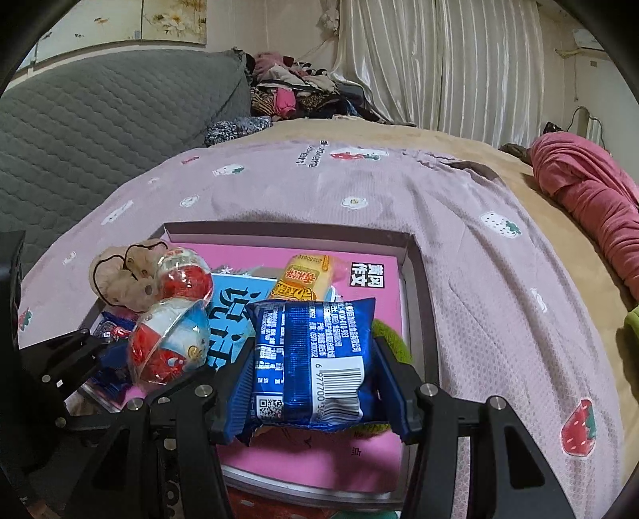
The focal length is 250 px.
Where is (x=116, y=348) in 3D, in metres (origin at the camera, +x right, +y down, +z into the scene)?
(-0.137, 0.047, 0.120)

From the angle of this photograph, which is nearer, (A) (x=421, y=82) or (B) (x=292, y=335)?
(B) (x=292, y=335)

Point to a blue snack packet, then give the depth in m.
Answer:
(314,359), 0.098 m

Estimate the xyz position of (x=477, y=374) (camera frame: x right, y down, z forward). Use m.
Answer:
(0.117, 0.070, 0.143)

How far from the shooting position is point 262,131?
3.313 feet

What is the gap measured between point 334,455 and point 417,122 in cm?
255.2

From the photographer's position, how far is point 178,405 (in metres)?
0.061

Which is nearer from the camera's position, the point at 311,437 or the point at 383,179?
the point at 311,437

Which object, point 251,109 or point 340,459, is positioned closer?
point 340,459

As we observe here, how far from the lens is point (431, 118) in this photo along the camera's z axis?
179.5 centimetres

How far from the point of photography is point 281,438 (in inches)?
5.02

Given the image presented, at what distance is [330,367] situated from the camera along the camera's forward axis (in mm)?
96

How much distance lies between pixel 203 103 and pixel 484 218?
121.8 cm

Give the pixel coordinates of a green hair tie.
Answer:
(389, 339)

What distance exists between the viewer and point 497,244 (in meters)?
0.248

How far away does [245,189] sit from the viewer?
0.375 metres

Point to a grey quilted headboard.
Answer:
(100, 120)

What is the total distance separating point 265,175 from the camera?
42.1cm

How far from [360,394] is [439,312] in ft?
0.433

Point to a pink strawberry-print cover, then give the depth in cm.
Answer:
(499, 280), 21.1 cm
